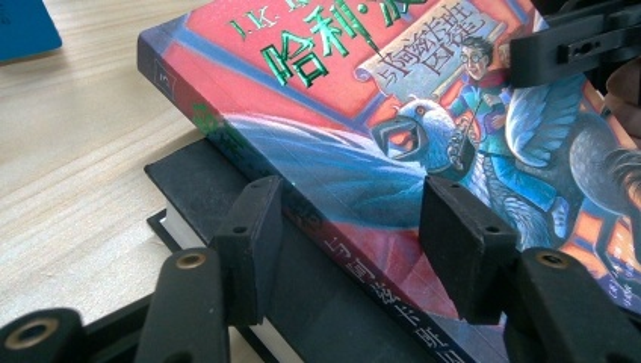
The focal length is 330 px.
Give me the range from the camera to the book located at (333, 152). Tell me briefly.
From the lens, the book located at (333, 152) is about 10.1 centimeters away.
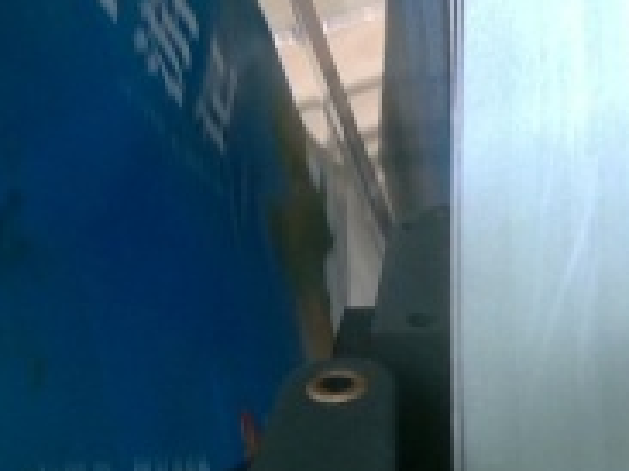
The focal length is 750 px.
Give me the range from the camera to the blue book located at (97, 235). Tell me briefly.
From the lens, the blue book located at (97, 235) is about 12.3 centimeters away.
